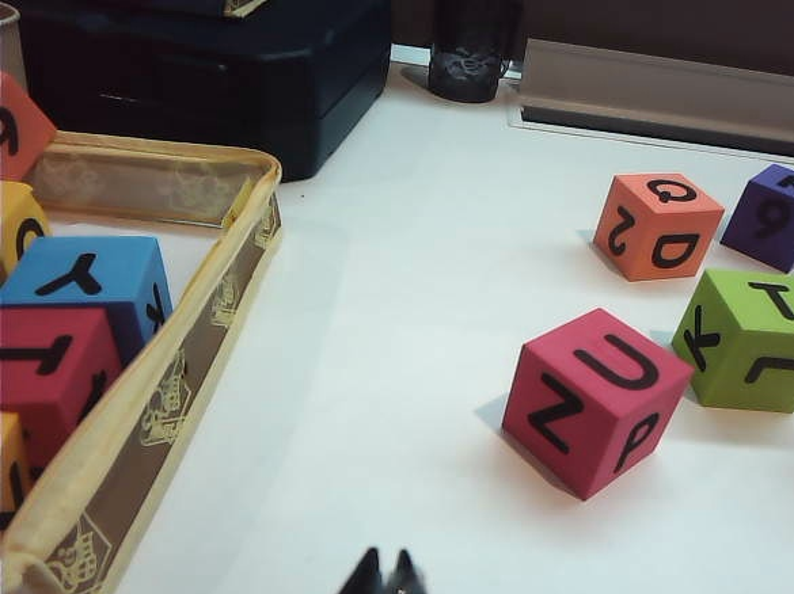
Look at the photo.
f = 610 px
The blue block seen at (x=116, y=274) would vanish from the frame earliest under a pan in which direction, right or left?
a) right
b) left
a
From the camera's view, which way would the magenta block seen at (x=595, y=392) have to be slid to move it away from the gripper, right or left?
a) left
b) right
b
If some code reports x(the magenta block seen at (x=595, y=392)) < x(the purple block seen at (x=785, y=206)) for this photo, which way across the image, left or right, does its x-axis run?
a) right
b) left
a
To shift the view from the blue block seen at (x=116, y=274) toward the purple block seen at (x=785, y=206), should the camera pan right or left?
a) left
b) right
b
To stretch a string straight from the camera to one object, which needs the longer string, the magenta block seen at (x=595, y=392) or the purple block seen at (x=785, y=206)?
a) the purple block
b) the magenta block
a
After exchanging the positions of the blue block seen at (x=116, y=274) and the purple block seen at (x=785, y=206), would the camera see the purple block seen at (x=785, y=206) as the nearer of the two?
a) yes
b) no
a
